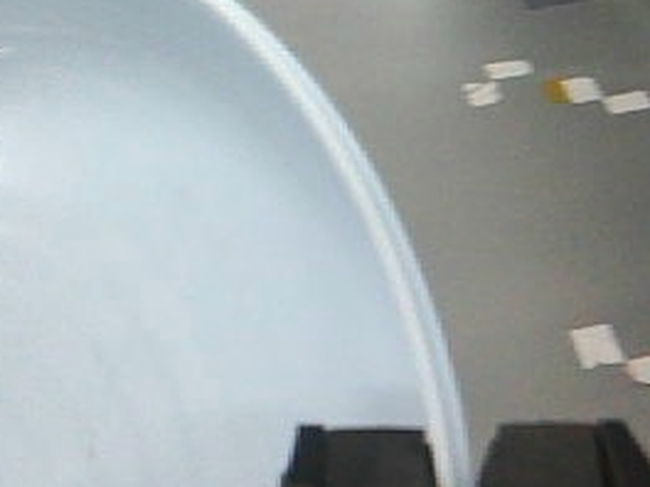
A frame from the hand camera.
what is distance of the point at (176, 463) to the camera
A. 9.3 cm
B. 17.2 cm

B.

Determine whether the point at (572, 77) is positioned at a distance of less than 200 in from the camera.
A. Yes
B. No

A.

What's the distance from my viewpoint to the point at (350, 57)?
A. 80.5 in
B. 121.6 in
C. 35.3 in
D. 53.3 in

A.

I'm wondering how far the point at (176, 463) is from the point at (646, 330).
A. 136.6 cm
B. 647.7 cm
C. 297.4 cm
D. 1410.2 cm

A.

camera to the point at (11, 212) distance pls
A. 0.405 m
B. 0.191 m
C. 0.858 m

B.

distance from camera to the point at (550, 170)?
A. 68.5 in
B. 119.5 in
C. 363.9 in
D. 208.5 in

A.

